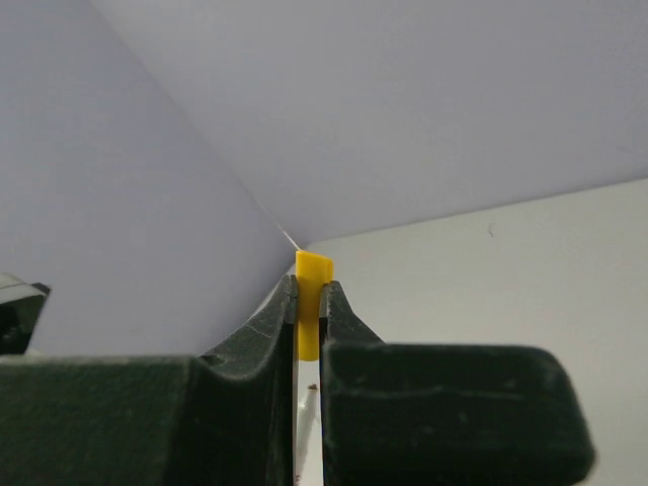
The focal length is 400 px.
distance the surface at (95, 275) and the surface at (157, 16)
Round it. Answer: 48 centimetres or so.
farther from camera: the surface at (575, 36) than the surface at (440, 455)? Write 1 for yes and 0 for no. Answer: 1
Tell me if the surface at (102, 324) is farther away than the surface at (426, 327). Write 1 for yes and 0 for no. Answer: 1
